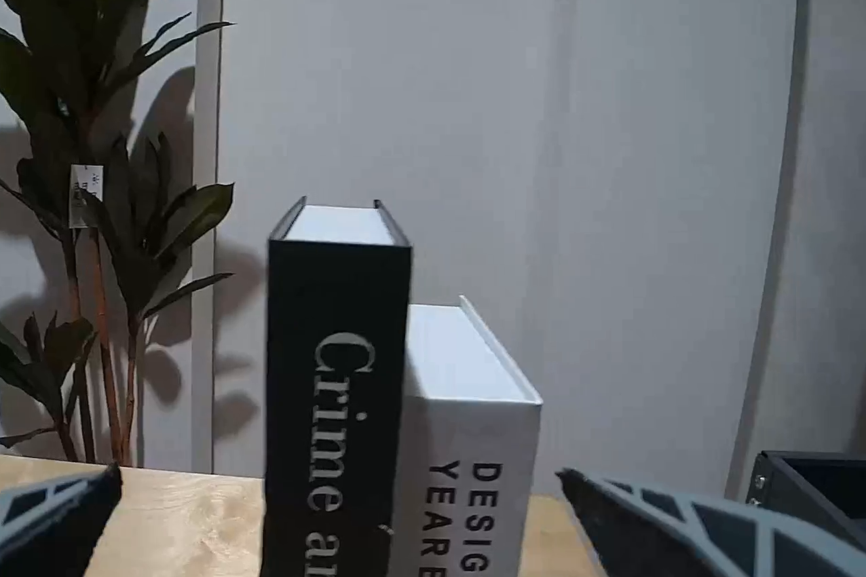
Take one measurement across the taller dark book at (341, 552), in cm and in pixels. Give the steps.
Actual size ≈ 3.9 cm
Endpoints: (262, 549), (389, 555)
Size in the image = √((389 - 262)² + (555 - 549)²) = 127 px
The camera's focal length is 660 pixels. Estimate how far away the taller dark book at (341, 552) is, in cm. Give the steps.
Depth = focal length × actual size / size in the image = 660 × 3.9 / 127 = 20.3 cm
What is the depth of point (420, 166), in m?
1.599
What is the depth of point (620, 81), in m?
1.352
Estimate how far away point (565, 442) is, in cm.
150.7
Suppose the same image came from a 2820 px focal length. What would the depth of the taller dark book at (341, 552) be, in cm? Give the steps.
Depth = focal length × actual size / size in the image = 2820 × 3.9 / 127 = 86.6 cm
